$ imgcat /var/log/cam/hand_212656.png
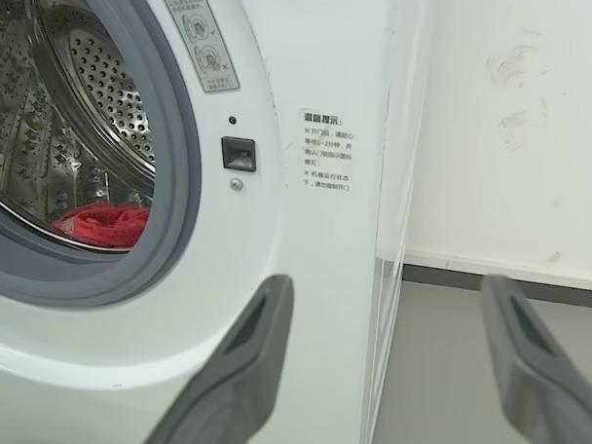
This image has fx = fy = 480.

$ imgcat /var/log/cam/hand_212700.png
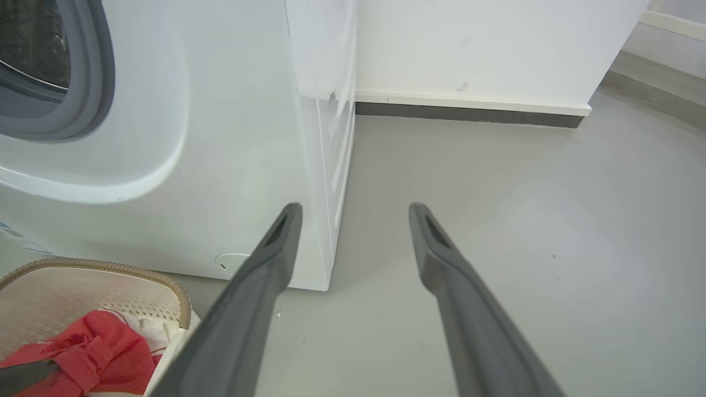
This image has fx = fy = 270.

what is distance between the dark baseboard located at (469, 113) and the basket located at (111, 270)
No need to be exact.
894 millimetres
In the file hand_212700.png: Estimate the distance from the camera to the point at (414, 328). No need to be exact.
450 millimetres
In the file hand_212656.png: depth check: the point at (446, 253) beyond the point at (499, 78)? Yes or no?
yes
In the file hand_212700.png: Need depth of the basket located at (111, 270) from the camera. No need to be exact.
359 millimetres
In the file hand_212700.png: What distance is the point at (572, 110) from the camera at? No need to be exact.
750 millimetres
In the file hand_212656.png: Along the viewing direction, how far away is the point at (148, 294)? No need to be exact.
434 millimetres
